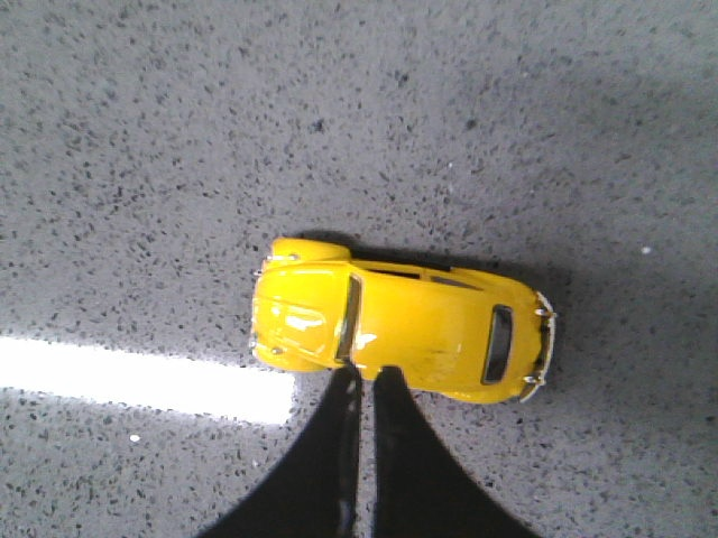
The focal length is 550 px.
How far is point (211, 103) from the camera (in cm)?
21.9
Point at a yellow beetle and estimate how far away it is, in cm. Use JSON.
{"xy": [467, 333], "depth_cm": 17.8}
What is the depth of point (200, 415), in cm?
21.6
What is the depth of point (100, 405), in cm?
21.7
